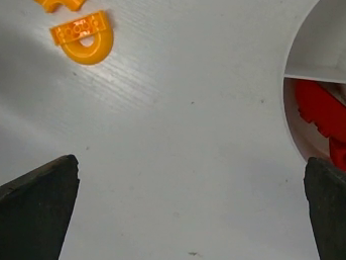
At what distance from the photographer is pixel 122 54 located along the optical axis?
338 millimetres

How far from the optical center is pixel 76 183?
0.502ft

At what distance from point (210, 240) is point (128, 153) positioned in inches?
4.31

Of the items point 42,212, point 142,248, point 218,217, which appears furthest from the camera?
point 142,248

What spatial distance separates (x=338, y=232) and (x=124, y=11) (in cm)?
26.7

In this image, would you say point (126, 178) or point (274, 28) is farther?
point (126, 178)

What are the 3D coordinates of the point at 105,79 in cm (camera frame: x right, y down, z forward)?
(-5.8, -4.4, 34.7)

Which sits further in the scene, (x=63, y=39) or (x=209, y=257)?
(x=209, y=257)

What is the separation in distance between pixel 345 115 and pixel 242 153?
105mm

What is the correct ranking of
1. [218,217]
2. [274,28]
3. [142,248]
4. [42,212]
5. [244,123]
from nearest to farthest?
[42,212] → [274,28] → [244,123] → [218,217] → [142,248]

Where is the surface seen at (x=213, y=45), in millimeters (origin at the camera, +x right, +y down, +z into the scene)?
(33, -69, 319)

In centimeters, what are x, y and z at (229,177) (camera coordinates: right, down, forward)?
(5.0, 4.1, 34.7)

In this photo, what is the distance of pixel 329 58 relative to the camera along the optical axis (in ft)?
0.903

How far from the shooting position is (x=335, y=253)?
0.112m

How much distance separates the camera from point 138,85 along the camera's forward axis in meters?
0.342

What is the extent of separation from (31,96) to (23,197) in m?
0.275

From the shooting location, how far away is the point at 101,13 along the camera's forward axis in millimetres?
324

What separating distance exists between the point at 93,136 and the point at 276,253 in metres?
0.195

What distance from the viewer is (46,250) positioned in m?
0.127

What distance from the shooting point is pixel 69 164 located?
0.489ft

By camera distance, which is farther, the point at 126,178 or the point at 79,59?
the point at 126,178

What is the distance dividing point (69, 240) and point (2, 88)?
0.158 m

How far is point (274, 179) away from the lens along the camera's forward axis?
1.109 ft
